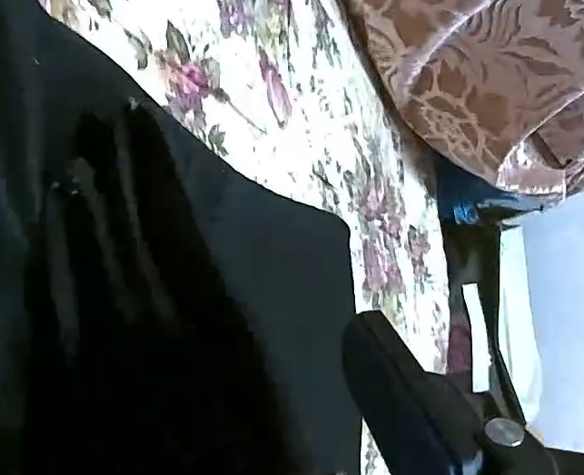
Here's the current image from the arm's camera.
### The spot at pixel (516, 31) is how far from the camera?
The spot at pixel (516, 31) appears at a camera distance of 0.652 m.

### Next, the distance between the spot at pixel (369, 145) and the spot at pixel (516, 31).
The straight-line distance between the spot at pixel (369, 145) and the spot at pixel (516, 31) is 0.251 m.

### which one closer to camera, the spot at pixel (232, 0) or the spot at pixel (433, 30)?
Looking at the spot at pixel (232, 0) and the spot at pixel (433, 30), what sits nearer the lens is the spot at pixel (232, 0).

